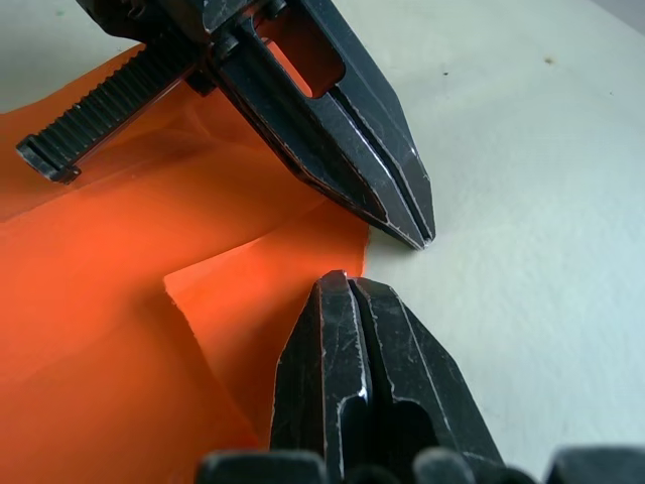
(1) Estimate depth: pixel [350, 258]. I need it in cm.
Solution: About 11.1 centimetres.
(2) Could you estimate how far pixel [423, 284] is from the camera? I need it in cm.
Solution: About 10.8 centimetres.
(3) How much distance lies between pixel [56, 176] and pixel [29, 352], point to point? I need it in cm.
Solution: About 4.3 centimetres.
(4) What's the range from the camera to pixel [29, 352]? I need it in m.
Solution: About 0.090 metres.
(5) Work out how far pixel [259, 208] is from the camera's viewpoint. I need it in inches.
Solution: About 4.6 inches.
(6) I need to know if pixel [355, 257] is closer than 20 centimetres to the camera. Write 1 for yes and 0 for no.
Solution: 1
